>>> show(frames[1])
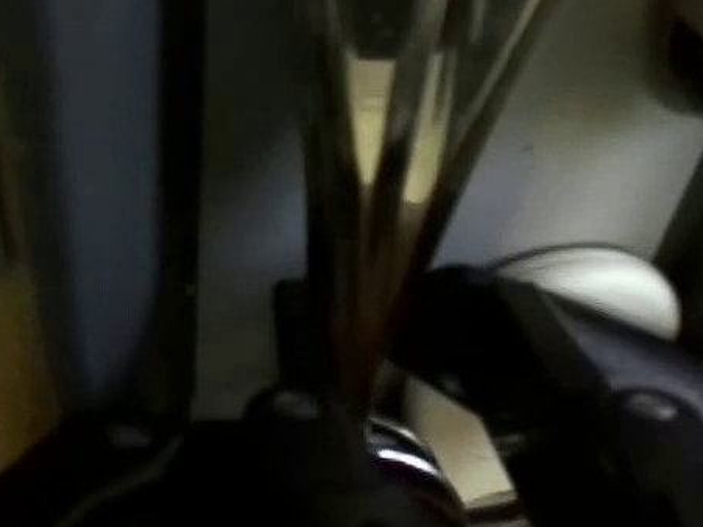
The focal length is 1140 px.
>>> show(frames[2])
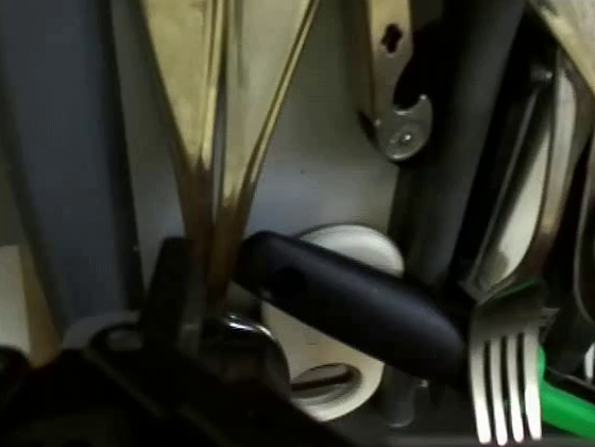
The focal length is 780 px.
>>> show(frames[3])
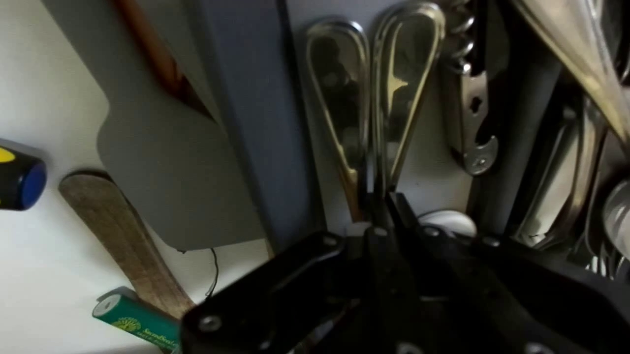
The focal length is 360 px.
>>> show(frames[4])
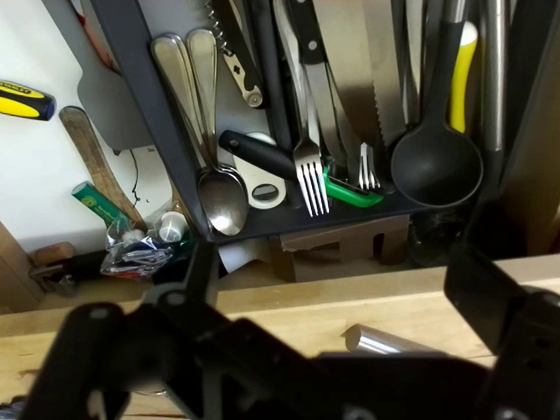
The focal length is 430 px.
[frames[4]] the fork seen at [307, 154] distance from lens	0.43 meters
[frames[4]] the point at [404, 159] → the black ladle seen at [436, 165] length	0.03 meters
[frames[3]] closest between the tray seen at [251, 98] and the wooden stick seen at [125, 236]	the tray
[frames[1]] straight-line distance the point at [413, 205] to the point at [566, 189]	0.05 meters
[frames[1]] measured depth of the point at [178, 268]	0.18 meters
